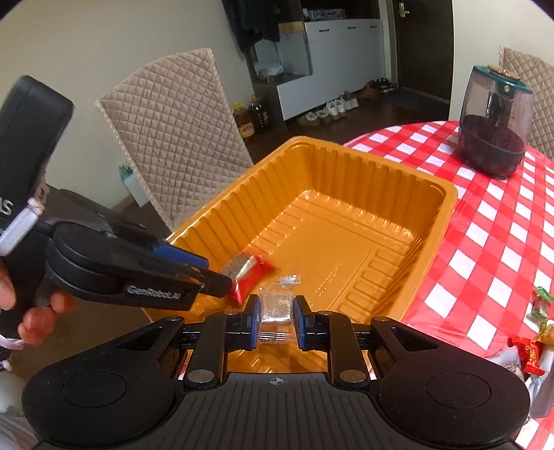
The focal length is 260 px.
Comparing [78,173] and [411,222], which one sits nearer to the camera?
[411,222]

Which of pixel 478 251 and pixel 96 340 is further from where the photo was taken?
pixel 96 340

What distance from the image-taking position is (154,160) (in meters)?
0.787

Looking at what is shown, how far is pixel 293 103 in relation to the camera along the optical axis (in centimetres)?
196.0

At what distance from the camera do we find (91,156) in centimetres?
146.8

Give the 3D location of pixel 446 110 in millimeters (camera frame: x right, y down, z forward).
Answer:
(1717, -1309, 1968)

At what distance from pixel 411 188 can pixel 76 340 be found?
1.724m

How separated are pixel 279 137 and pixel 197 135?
1.306m

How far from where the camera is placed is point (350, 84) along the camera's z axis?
2227 mm

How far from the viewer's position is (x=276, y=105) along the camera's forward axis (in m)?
1.923

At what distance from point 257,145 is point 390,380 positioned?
210.9cm

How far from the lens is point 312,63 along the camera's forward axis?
5.947 ft

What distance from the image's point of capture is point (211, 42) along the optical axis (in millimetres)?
1534

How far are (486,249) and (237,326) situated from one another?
29.4cm

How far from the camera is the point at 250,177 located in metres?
0.286

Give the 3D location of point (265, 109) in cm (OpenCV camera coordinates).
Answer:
(-9.9, -112.0, 203.1)

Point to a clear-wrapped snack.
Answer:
(275, 306)

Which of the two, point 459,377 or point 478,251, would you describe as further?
point 478,251
